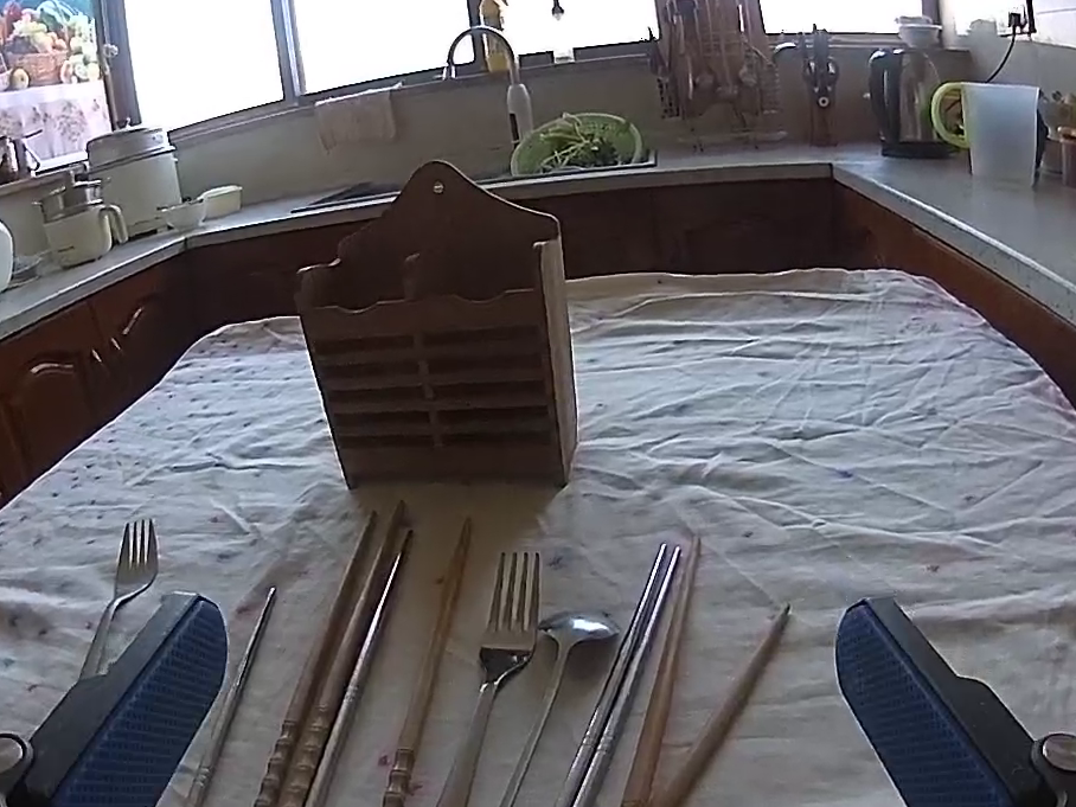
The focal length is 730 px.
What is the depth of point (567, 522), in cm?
38.5
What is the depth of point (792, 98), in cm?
159.2
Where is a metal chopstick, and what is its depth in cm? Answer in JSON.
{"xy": [205, 769], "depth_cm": 24.0}
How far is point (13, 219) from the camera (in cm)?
154.6
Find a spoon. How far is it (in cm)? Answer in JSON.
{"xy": [580, 631], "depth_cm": 29.9}
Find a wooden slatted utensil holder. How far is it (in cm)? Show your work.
Position in the image: (443, 380)
Opposite edges: (421, 167), (446, 483)
Apparent span = √((446 - 421)² + (483 - 167)²) = 317 px
Physical span ≈ 19.5 cm
Distance = focal length × physical span / apparent span = 730 × 19.5 / 317 = 44.9 cm
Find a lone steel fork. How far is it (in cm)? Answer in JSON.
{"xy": [122, 591], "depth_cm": 35.9}
